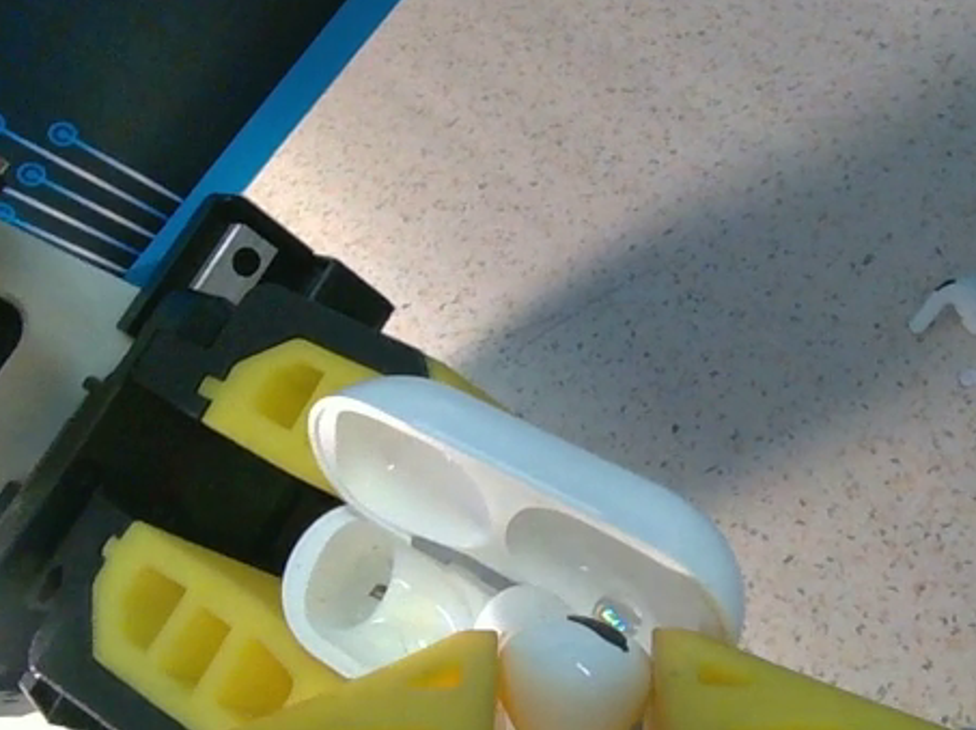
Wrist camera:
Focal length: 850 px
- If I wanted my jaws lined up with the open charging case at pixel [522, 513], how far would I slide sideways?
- 6mm to the left
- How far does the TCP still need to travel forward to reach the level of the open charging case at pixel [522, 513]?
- 13mm
